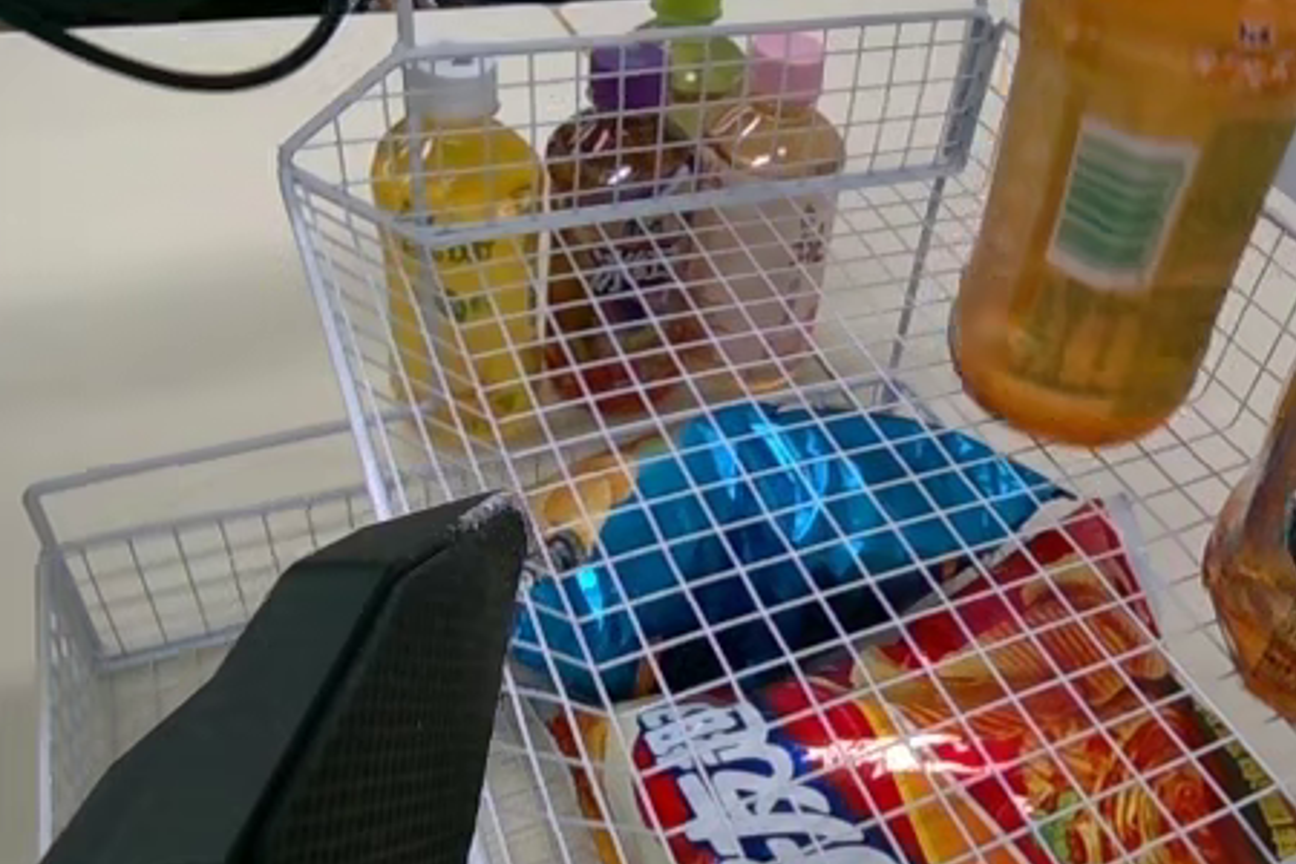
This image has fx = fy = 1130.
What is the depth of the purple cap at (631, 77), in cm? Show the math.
Actual span ≈ 2.5 cm
Edges: (591, 77), (666, 77)
Span in pixels = 666 − 591 = 75 px
Depth = focal length × actual span ÷ span in pixels = 1130 × 2.5 ÷ 75 = 37.7 cm
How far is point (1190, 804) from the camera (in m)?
0.284
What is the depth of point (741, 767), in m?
0.273
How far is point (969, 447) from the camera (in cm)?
34.8
